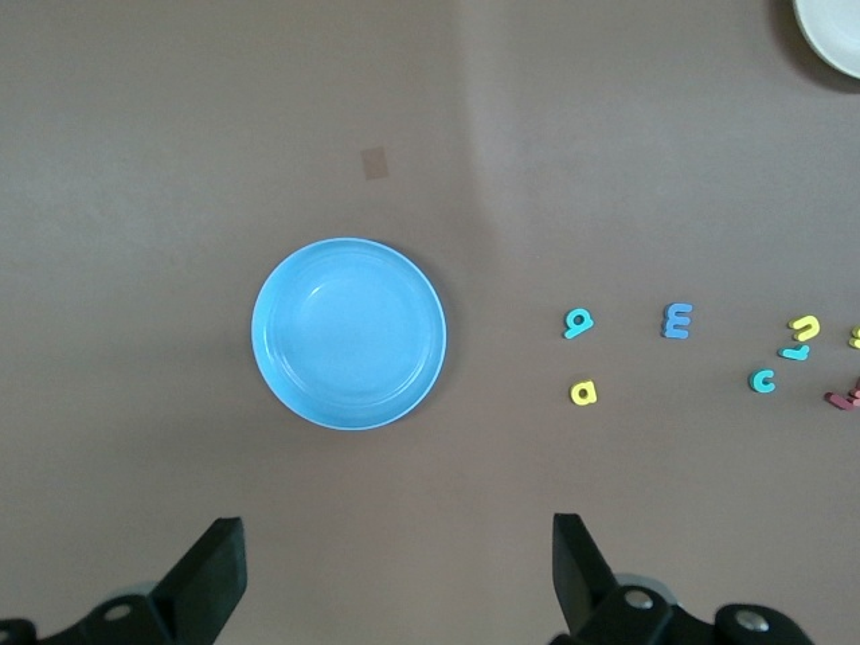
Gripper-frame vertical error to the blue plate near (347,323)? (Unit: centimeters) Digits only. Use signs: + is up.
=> 3.4
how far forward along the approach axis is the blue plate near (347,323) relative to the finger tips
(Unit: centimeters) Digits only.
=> 38.6
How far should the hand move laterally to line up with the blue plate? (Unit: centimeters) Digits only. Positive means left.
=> 8.1
